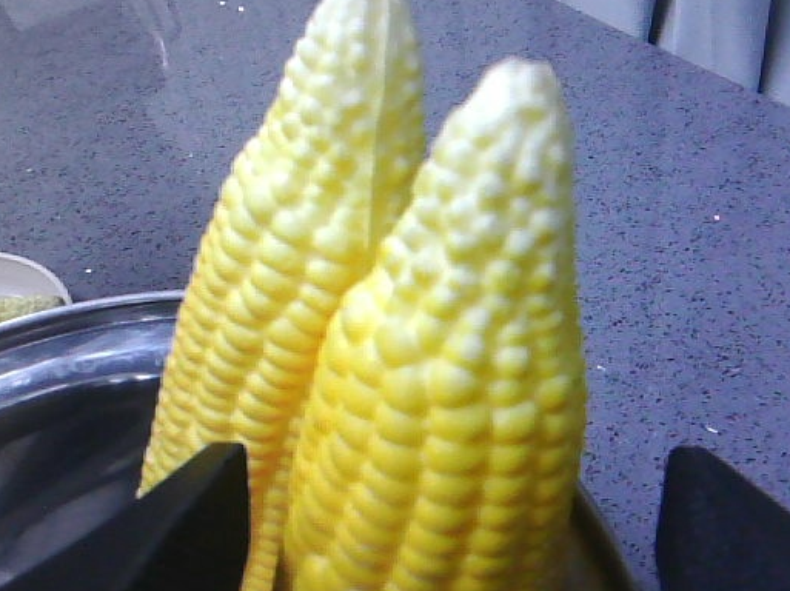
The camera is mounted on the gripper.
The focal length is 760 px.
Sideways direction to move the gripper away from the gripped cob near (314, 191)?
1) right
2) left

1

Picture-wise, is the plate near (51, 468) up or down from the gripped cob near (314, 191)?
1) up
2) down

2

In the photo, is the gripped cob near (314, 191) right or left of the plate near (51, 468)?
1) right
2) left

1

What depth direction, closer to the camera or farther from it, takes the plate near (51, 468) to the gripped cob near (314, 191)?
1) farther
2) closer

2

